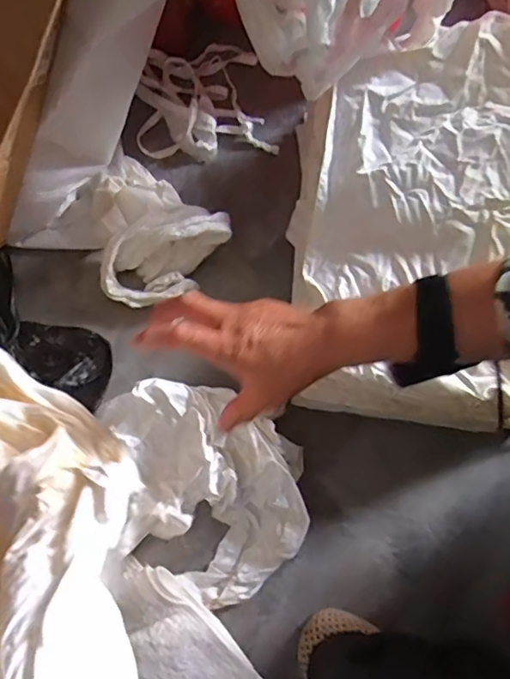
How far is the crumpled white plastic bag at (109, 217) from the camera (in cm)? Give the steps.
Opposite edges: (48, 195), (198, 288)
Real span ≈ 21.9 cm
Apparent span = √((198 - 48)² + (288 - 195)²) = 176 px
Focal length ≈ 530 px
Distance from the camera = focal length × real span / apparent span = 530 × 21.9 / 176 = 65.9 cm
